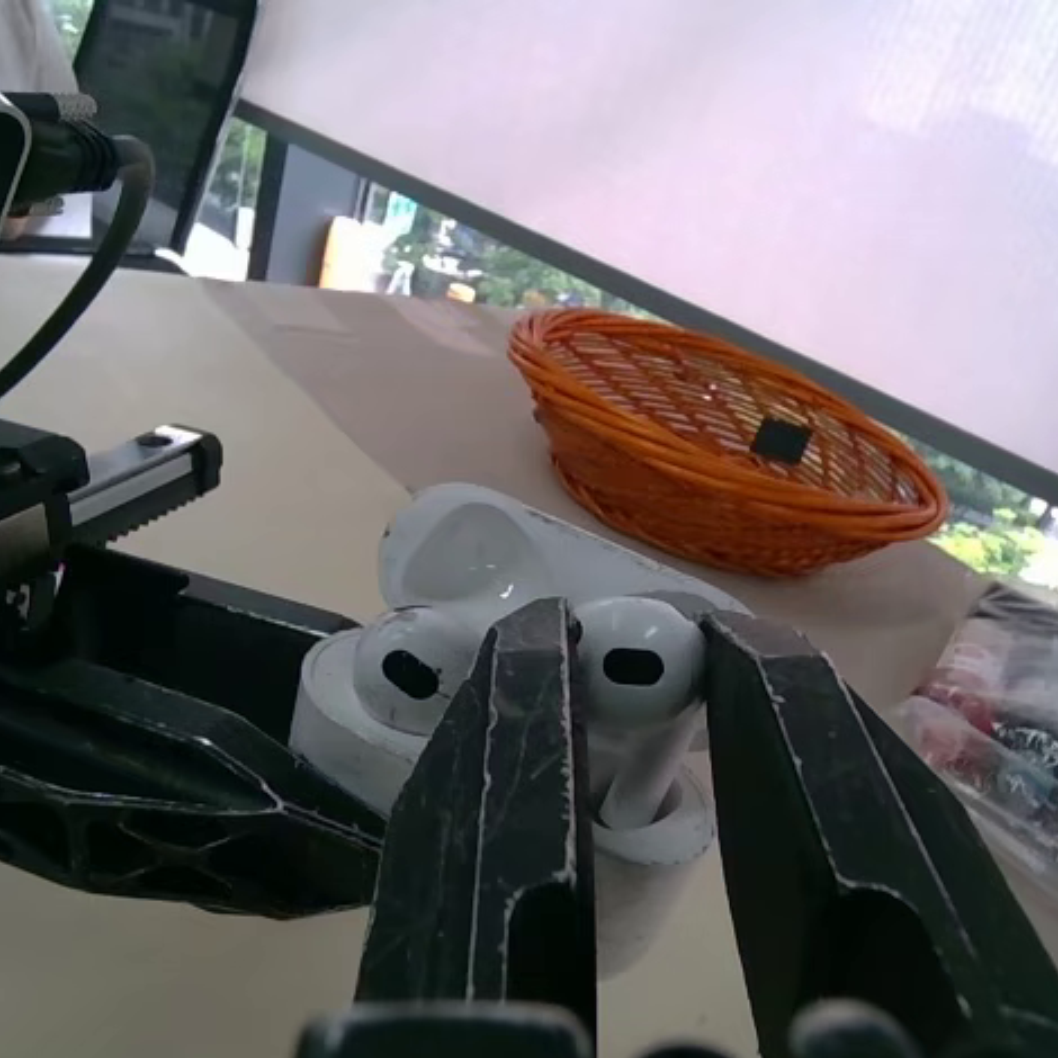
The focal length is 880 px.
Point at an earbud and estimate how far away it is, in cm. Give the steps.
Location: (413, 658)
Edges: (380, 722), (436, 611)
Apparent size = √((436 - 380)² + (722 - 611)²) = 124 px
True size ≈ 1.4 cm
Depth = focal length · true size / apparent size = 880 · 1.4 / 124 = 9.9 cm
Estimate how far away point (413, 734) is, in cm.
10.1
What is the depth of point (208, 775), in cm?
9.9
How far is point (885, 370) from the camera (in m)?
0.84
